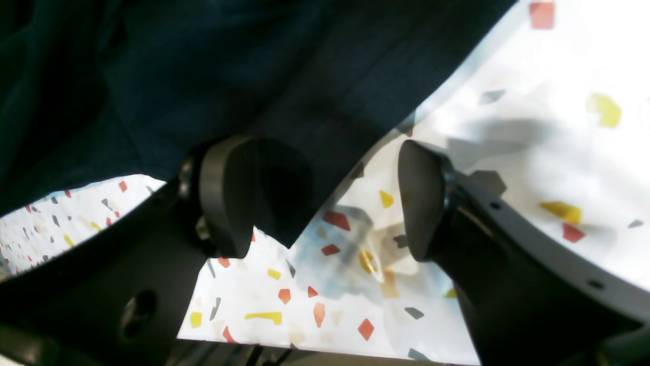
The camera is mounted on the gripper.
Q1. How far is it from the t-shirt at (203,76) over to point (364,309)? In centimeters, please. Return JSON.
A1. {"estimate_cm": 14.2}

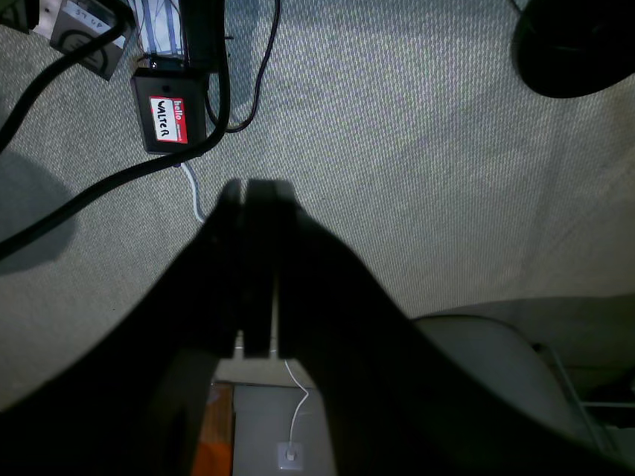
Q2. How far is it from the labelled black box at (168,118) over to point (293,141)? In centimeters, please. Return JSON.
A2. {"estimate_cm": 24.6}

